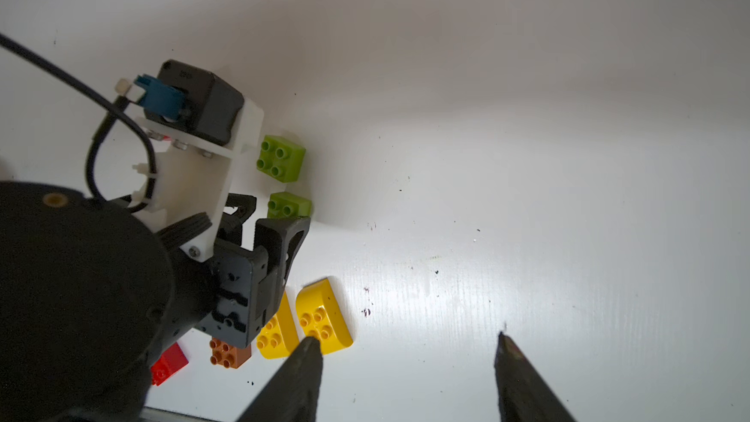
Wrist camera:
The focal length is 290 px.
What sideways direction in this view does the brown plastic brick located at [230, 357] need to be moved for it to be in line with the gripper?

right

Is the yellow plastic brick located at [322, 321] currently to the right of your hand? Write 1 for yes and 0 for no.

0

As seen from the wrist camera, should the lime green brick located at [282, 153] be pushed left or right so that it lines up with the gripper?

right

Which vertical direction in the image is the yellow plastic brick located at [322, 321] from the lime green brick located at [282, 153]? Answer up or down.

down

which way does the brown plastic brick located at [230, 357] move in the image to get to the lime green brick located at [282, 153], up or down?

up

